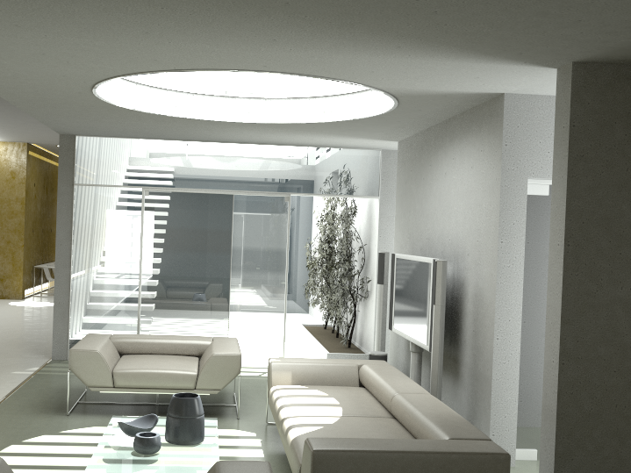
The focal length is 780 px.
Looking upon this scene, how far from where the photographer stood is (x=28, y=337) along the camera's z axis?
1080 cm

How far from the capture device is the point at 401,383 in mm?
5611

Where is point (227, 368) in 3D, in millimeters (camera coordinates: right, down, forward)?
(-758, 1136, 6671)

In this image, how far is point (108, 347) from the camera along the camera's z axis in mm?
6934

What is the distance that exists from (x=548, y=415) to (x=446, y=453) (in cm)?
113

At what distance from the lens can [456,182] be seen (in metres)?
6.70

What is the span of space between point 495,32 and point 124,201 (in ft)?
20.1

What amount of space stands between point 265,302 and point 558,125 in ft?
17.3

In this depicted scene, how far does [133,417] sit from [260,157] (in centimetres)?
440

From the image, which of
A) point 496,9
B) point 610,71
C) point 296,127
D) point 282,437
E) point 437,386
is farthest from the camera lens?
point 296,127

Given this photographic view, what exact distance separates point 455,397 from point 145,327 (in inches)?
166

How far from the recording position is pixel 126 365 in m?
6.69

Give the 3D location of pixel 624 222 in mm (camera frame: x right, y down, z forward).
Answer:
(1819, -82, 4732)

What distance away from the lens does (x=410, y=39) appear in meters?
4.23

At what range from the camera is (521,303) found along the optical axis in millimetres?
5744

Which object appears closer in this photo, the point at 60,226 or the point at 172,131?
the point at 172,131

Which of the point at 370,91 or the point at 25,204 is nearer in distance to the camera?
the point at 370,91

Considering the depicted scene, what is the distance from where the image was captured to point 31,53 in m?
4.78

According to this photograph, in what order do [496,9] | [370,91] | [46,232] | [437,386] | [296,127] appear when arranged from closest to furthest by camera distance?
[496,9] → [437,386] → [370,91] → [296,127] → [46,232]

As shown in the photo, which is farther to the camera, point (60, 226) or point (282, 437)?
point (60, 226)

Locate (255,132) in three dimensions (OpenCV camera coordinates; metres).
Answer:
(-0.65, -1.12, 8.42)

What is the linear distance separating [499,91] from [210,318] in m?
4.93

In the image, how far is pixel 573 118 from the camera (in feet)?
15.4
